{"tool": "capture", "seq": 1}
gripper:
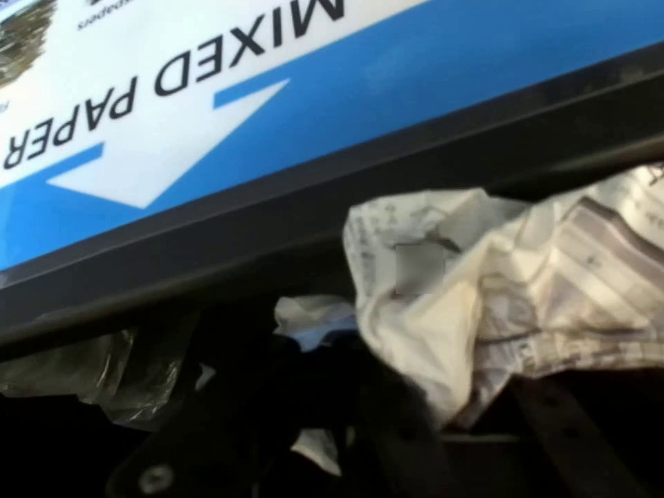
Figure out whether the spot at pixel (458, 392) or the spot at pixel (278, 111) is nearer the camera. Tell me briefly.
Closer: the spot at pixel (458, 392)
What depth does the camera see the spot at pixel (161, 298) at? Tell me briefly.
0.141 metres or so.
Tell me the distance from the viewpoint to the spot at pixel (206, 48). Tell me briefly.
Its depth is about 0.169 metres.
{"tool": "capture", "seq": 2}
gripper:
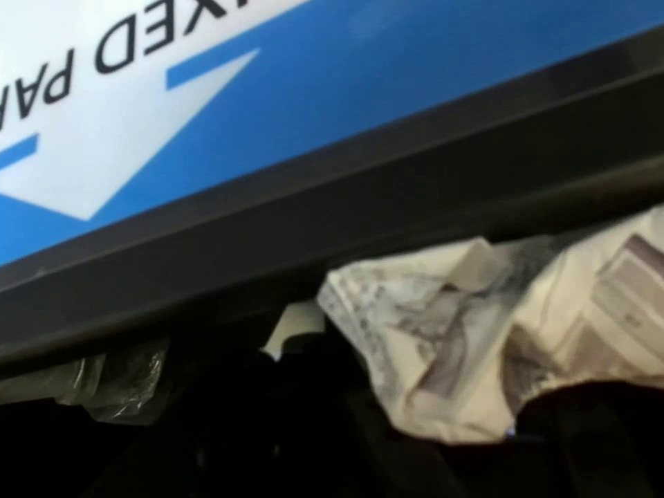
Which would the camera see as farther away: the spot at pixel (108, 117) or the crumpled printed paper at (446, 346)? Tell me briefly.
The spot at pixel (108, 117), by depth.
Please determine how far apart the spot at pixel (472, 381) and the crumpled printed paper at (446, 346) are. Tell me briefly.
0.007 metres
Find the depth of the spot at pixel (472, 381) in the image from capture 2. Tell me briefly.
Its depth is about 0.078 metres.
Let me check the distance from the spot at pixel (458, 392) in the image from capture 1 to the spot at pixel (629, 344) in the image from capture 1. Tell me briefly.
approx 0.035 metres
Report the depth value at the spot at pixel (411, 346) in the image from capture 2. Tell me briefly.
Maybe 0.082 metres.
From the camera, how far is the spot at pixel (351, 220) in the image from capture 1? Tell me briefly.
0.114 metres from the camera.
